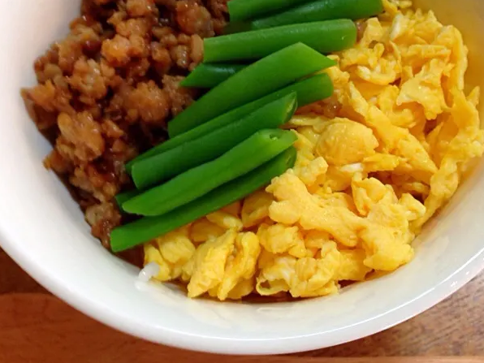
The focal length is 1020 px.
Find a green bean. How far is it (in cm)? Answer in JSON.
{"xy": [303, 98], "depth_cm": 27.5}
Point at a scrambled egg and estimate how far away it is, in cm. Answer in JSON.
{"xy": [347, 171], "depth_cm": 27.3}
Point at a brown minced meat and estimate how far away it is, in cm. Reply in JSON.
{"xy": [153, 40], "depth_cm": 28.8}
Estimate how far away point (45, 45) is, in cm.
29.1
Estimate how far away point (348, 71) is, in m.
0.285
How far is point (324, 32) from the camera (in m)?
0.279
